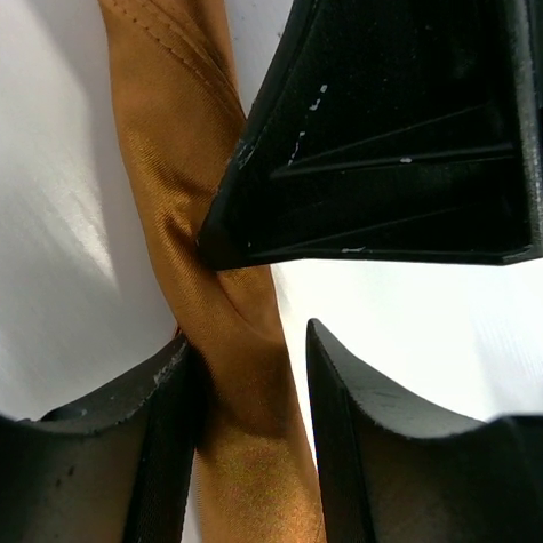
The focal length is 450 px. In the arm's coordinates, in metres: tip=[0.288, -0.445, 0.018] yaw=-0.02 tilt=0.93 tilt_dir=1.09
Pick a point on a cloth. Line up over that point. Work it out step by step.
Cloth: pixel (177, 111)
Spot straight below the gripper: (249, 326)
Offset right in the image ≈ -0.027 m
Offset up in the image ≈ 0.064 m
Image right, in the arm's axes = (cos(yaw), sin(yaw)) = (cos(-0.02), sin(-0.02)) = (1.000, -0.020)
Image up, in the arm's axes = (-sin(yaw), cos(yaw)) = (0.020, 1.000)
Move = offset right * image right + offset up * image up = -0.027 * (1.000, -0.020) + 0.064 * (0.020, 1.000) = (-0.026, 0.065) m
Target = tip + move = (0.288, -0.445) + (-0.026, 0.065) = (0.262, -0.380) m
Length of the move = sqrt((-0.026)^2 + 0.065^2) = 0.070 m
Lined up before the move (within 0.02 m)? 0.070 >= 0.02, so no
